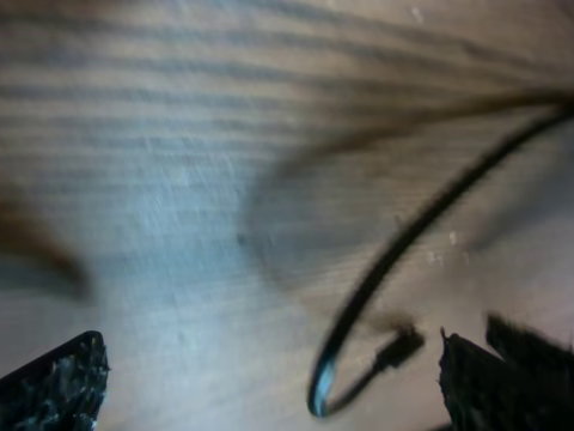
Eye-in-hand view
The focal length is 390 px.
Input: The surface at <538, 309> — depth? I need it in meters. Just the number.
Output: 0.233
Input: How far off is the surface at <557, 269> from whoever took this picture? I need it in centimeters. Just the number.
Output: 19.9
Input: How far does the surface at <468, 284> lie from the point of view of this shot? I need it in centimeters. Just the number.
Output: 17.3
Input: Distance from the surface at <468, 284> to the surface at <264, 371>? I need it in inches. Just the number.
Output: 3.8
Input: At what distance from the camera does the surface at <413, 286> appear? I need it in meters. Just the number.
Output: 0.157
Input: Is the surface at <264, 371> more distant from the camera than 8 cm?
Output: yes
